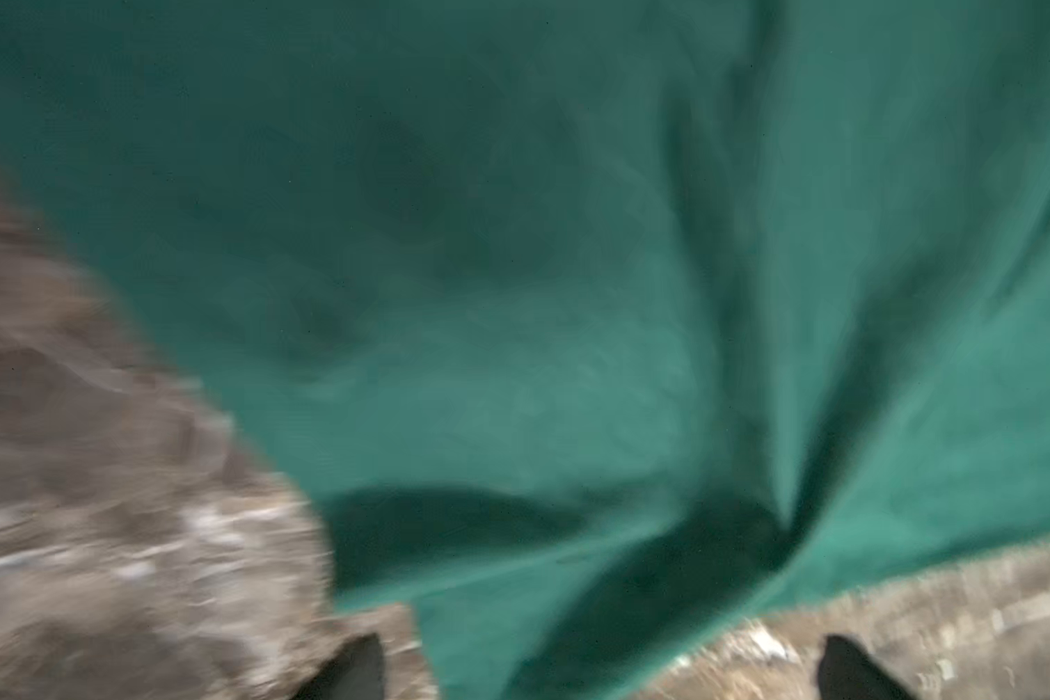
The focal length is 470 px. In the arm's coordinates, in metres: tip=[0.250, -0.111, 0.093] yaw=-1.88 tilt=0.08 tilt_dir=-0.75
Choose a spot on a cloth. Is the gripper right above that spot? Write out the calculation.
Cloth: pixel (691, 307)
Going straight down, the gripper lands at: (581, 450)
Gap right in the picture ~ 0.035 m
Gap up in the picture ~ 0.049 m
Picture right, in the arm's axes = (cos(yaw), sin(yaw)) = (cos(-1.88), sin(-1.88)) = (-0.304, -0.953)
Picture up, in the arm's axes = (-sin(yaw), cos(yaw)) = (0.953, -0.304)
Move = gap right * picture right + gap up * picture up = 0.035 * (-0.304, -0.953) + 0.049 * (0.953, -0.304) = (0.036, -0.048) m
Goal = tip + move = (0.250, -0.111) + (0.036, -0.048) = (0.286, -0.159) m
Distance to move = sqrt(0.036**2 + (-0.048)**2) = 0.060 m
Lined up (within 0.02 m)? 0.060 >= 0.02, so no
